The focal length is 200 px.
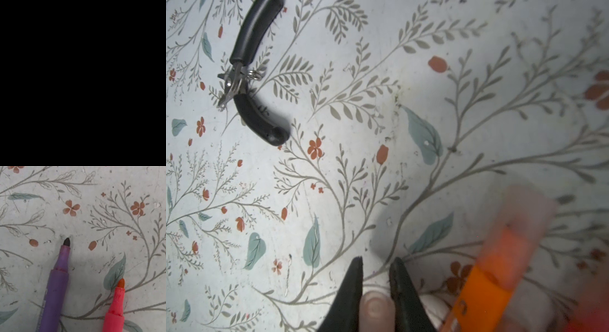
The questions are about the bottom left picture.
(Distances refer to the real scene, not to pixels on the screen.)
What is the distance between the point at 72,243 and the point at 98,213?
1.29 inches

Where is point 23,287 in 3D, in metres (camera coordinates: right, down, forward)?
(-0.048, 0.030, 0.165)

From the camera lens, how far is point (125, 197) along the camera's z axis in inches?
6.89

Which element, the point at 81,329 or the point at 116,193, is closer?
the point at 81,329

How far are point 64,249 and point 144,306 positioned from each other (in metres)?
0.08

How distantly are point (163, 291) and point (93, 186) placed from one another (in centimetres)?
10.4

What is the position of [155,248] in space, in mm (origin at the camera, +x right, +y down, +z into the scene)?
(62, -1, 164)

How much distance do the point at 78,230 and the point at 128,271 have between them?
5.3cm

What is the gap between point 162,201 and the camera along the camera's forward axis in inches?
6.76

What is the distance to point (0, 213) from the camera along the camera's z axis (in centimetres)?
18.0

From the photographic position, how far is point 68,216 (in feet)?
0.57

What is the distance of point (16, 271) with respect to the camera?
16.8 centimetres

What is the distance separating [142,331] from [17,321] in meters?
0.10

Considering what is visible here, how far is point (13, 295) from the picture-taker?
0.539 ft

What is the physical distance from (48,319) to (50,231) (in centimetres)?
6.8

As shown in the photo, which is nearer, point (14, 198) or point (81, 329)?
point (81, 329)

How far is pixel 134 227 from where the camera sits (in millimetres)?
169

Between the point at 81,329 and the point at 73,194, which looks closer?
the point at 81,329

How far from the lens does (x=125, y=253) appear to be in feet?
0.54

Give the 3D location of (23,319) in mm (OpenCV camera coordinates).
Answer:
(-47, 53, 160)

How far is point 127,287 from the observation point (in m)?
0.16
